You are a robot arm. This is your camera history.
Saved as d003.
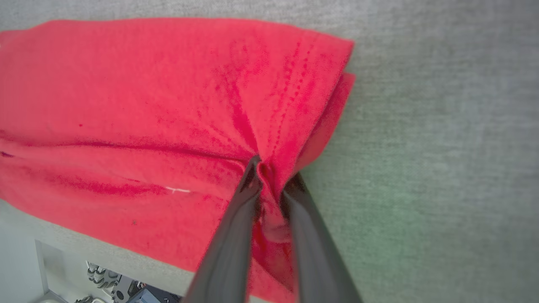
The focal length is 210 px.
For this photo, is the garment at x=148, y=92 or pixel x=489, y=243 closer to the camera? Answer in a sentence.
Between the garment at x=148, y=92 and pixel x=489, y=243, the one more in the foreground is pixel x=489, y=243.
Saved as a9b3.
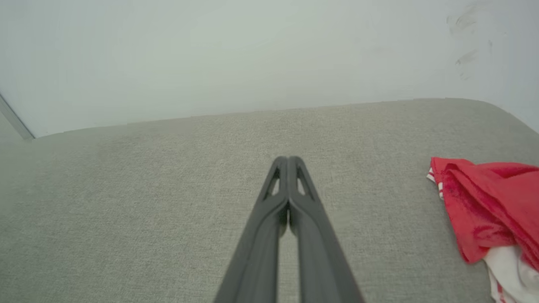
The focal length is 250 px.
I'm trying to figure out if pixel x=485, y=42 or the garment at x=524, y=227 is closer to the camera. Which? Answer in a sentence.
Comparing pixel x=485, y=42 with the garment at x=524, y=227, the nearer to the camera is the garment at x=524, y=227.
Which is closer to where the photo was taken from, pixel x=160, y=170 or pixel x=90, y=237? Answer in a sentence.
Of pixel x=160, y=170 and pixel x=90, y=237, the one in front from the camera's view is pixel x=90, y=237.
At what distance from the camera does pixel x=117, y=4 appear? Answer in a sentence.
Pixel x=117, y=4 sits 61.1 centimetres from the camera.
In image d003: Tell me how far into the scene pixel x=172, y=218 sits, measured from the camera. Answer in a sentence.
From where the picture was taken, pixel x=172, y=218 is about 12.0 centimetres away.
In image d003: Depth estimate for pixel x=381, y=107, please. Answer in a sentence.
The depth of pixel x=381, y=107 is 8.1 centimetres.
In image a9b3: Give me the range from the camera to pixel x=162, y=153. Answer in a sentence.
As far as I can tell, pixel x=162, y=153 is 41.3 centimetres from the camera.
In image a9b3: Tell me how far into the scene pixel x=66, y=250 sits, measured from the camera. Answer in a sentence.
Along the camera's viewing axis, pixel x=66, y=250 is 27.5 centimetres out.
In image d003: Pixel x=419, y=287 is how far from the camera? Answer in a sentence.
In camera coordinates, pixel x=419, y=287 has a depth of 9.1 centimetres.
